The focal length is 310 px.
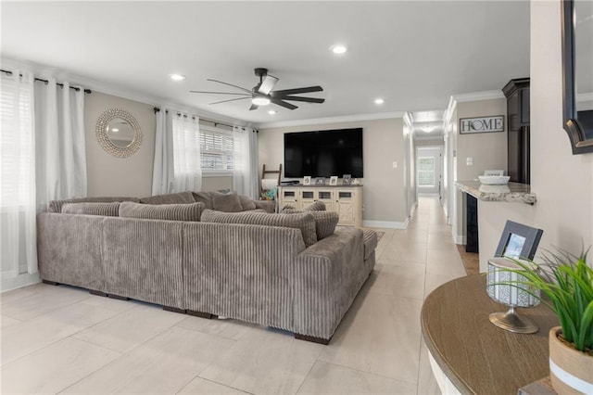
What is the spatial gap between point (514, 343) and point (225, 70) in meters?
3.72

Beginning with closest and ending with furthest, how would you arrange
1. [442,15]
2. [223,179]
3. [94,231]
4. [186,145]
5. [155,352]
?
[155,352]
[442,15]
[94,231]
[186,145]
[223,179]

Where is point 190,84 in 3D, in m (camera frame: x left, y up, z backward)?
(1.45, 1.53, -4.28)

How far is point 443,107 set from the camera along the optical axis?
231 inches

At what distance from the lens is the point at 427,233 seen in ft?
19.5

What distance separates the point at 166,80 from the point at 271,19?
7.11 feet

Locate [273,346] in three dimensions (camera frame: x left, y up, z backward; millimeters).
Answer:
(152, -996, -2104)

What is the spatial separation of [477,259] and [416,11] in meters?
3.18

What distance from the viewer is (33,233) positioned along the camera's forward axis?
11.0 feet

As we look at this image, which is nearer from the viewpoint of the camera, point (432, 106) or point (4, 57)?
point (4, 57)

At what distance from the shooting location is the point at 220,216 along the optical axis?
2.53 m

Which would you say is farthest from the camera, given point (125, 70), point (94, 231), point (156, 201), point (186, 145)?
point (186, 145)

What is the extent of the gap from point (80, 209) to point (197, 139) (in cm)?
283

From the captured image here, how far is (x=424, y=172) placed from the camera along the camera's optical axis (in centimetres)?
1520

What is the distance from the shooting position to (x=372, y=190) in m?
6.71

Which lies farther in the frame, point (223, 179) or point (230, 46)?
point (223, 179)

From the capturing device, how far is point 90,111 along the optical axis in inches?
162

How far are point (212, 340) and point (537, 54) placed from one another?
2.41 m

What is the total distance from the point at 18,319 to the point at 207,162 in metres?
4.08

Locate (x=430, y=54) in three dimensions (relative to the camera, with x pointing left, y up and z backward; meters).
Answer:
(-1.39, 1.49, -3.26)

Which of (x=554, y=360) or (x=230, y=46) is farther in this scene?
(x=230, y=46)

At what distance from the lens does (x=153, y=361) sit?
1943mm

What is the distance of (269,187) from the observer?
7566mm
